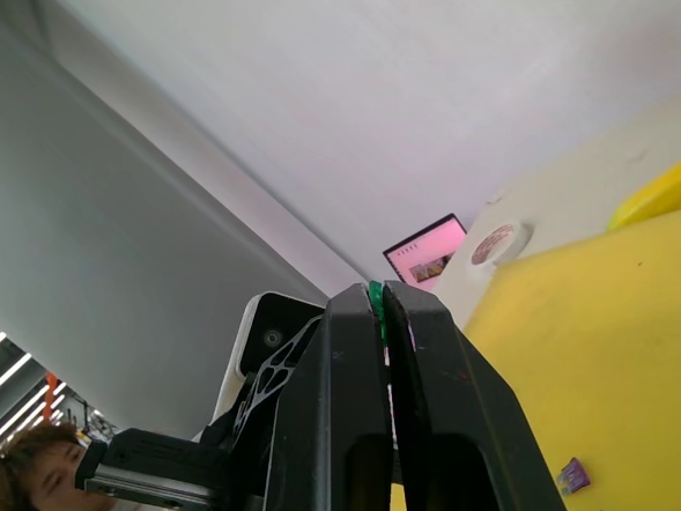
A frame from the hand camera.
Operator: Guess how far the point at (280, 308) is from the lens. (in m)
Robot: Close to 0.193 meters.
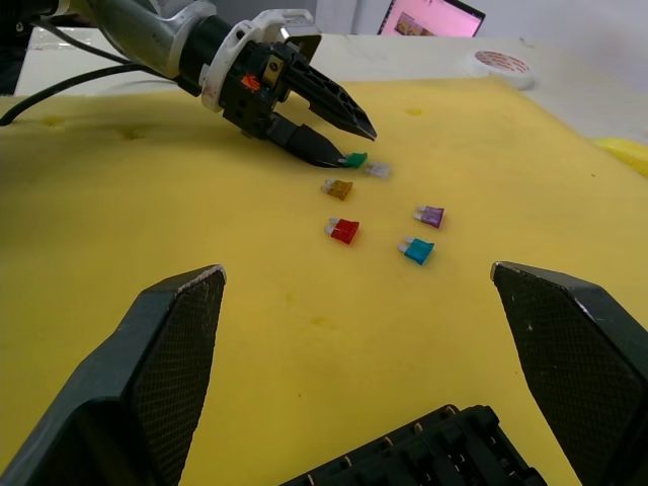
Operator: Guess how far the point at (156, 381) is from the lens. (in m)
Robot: Close to 0.064 meters.
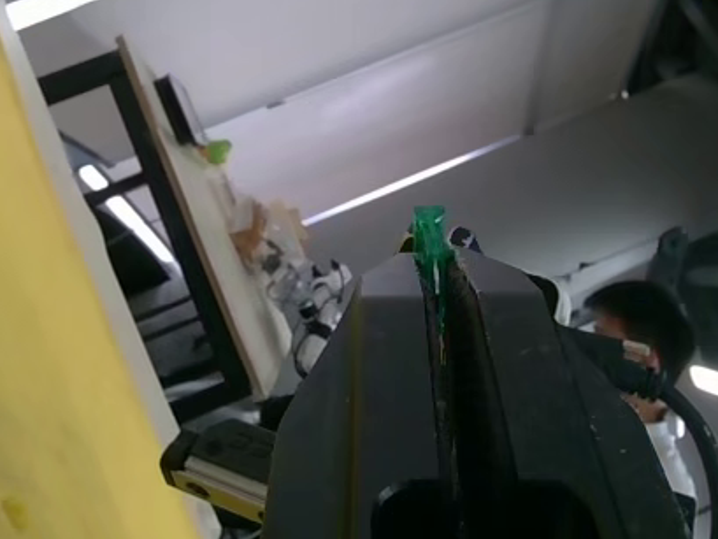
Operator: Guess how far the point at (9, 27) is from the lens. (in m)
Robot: Close to 0.668 meters.
